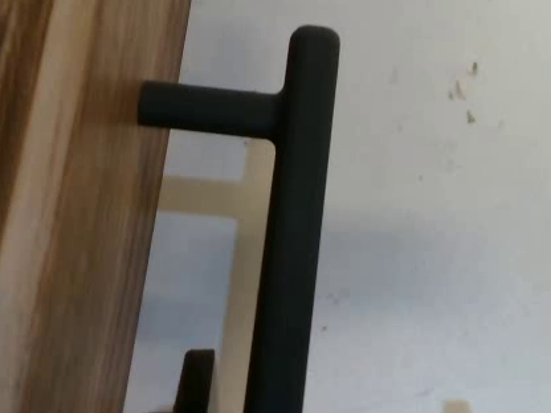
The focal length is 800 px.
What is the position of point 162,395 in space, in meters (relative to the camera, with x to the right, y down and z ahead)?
(-0.038, 0.063, 0.264)

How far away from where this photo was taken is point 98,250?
0.196m

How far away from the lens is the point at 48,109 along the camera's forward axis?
0.156 metres

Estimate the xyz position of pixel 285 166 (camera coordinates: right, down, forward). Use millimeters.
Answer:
(3, -11, 219)

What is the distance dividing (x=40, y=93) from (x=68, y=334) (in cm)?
5.4

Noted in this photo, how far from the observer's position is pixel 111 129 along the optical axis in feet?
0.640

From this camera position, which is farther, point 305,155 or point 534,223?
point 534,223

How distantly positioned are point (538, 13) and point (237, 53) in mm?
113

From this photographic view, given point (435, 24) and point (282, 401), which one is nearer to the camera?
point (282, 401)

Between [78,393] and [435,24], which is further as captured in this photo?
[435,24]

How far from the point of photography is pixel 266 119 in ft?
0.742

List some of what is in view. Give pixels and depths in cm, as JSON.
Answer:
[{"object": "handle bar", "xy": [290, 246], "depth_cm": 21.4}]

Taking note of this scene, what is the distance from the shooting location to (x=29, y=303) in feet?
0.488

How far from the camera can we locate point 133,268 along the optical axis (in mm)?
247

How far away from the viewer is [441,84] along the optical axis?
0.300 m

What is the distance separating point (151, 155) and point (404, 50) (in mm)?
109

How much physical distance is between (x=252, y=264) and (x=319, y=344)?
0.119ft

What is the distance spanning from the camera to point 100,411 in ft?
0.730
